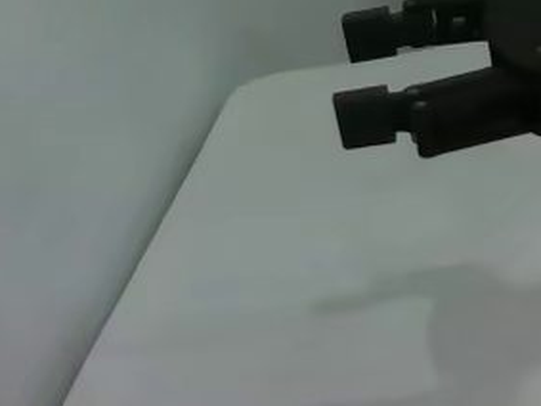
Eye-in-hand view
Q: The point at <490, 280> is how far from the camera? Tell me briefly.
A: 462 millimeters, roughly.
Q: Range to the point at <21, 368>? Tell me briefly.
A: I'd estimate 472 millimeters.
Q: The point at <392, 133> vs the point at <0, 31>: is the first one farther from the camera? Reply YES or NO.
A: NO
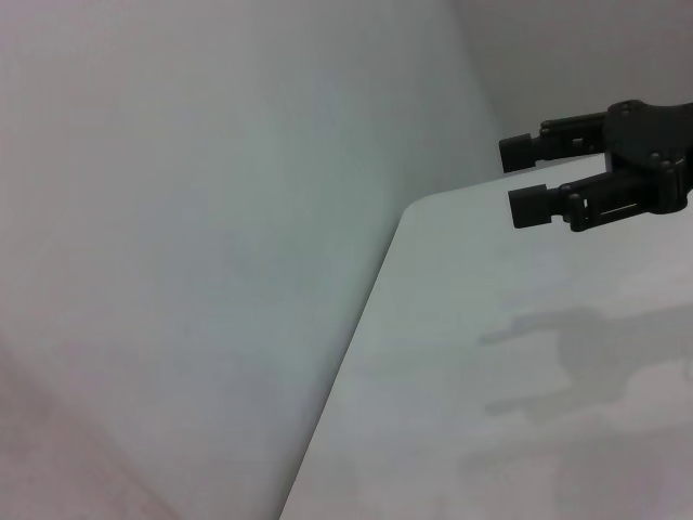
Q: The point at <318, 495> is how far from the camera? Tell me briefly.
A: 379 millimeters, roughly.
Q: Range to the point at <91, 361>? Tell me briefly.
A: I'd estimate 298 millimeters.
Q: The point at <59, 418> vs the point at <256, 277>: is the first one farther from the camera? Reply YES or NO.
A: NO
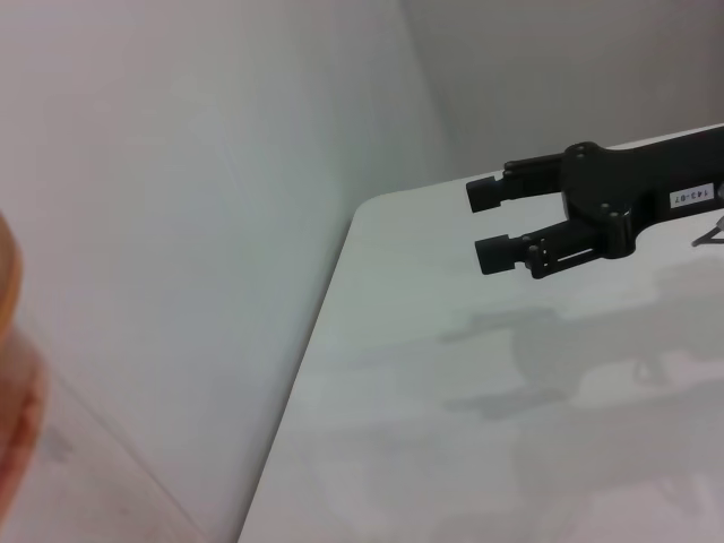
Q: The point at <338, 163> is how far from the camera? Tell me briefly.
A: 634 millimeters, roughly.
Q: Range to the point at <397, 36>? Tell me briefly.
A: I'd estimate 783 millimeters.
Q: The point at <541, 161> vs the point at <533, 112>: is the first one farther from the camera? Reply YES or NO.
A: NO
